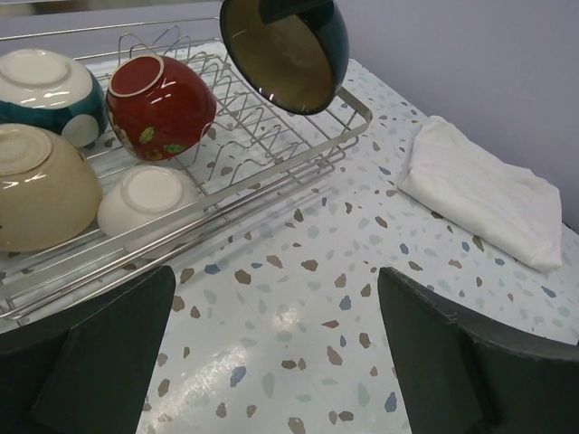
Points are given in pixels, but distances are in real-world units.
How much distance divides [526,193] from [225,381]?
0.537 metres

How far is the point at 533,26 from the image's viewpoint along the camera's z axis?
0.540 metres

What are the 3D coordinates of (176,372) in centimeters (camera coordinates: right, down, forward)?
(-10.0, 12.9, 29.7)

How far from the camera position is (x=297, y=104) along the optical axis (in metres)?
0.348

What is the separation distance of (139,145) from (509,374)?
14.38 inches

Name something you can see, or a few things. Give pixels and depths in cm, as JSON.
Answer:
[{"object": "folded white cloth", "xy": [484, 193], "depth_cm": 52.6}]

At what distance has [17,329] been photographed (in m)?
0.084

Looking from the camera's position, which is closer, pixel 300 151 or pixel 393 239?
pixel 393 239

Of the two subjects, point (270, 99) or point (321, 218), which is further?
point (321, 218)

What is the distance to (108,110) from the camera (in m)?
0.351

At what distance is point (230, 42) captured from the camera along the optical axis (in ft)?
1.066

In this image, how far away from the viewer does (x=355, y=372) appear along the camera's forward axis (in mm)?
337

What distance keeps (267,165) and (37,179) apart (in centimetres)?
26.3

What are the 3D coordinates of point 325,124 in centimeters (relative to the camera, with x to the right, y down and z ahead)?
(4.8, -15.3, 56.4)

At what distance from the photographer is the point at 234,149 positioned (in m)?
0.475

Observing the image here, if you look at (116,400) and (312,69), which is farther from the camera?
(312,69)

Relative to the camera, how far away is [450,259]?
1.503 feet

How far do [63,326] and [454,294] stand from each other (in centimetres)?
42.8
